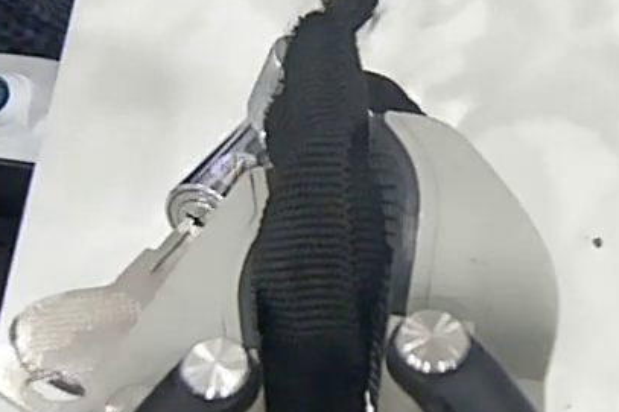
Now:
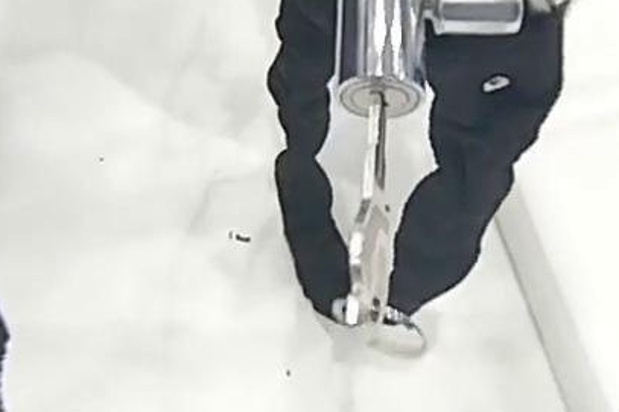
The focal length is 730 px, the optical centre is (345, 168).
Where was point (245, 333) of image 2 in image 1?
hidden
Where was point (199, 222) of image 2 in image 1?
hidden
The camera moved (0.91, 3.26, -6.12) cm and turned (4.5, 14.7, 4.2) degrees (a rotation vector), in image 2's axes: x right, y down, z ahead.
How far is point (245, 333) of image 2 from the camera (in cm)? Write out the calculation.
Same point in image 1: hidden, so can't triangulate
Estimated depth ≈ 37.7 cm
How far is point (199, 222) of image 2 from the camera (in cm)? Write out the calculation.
Same point in image 1: hidden, so can't triangulate
Estimated depth ≈ 40.3 cm
